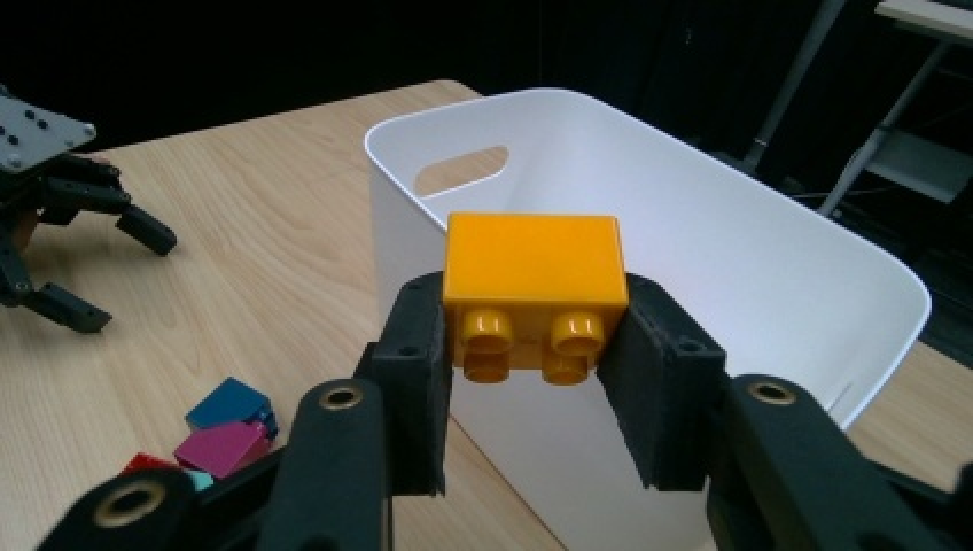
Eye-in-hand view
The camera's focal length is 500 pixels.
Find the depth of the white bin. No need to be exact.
Its depth is about 28 cm.
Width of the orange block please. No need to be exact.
About 3 cm across.
